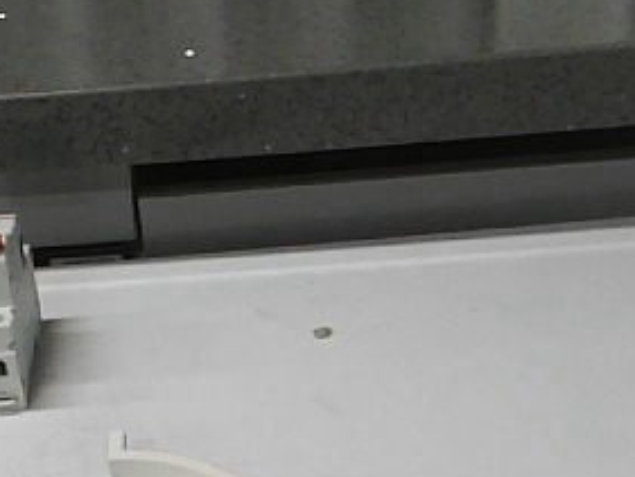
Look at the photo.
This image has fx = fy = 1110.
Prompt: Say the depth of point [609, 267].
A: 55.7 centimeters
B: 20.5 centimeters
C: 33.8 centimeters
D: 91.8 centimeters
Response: A

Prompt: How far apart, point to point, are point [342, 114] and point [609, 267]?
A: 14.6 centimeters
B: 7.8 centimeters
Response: A

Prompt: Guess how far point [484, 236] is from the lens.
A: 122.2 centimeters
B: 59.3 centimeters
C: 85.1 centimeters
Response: B

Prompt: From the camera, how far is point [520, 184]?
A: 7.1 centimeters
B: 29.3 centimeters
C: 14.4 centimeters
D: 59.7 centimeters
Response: D

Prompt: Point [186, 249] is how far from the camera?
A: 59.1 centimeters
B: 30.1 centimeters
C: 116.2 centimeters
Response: A

